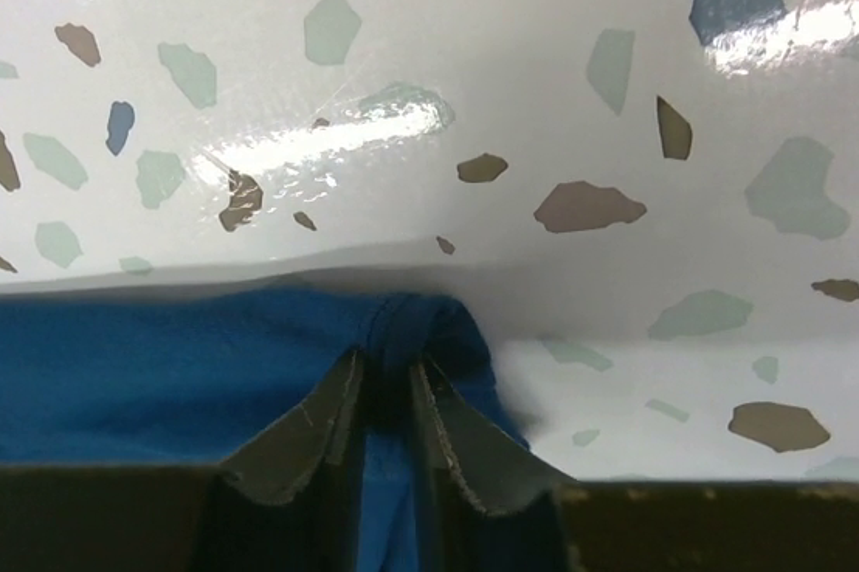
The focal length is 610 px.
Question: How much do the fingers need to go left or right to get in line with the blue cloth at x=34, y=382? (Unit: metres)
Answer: left by 0.122

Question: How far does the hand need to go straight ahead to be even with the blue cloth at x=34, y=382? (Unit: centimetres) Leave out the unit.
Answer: 2.8

